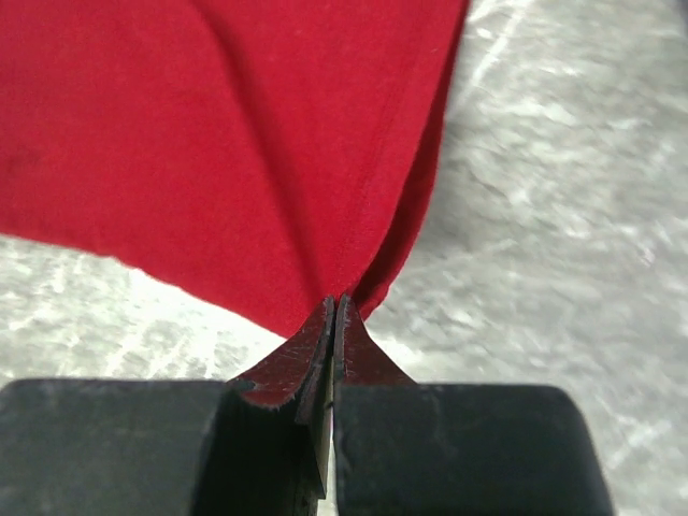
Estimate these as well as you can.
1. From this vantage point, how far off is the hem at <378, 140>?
10.8 in.
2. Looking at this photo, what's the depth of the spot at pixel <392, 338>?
11.4 in.
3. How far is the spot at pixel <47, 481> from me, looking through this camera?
1.2 in.
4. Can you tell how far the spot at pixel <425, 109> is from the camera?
10.6 in.
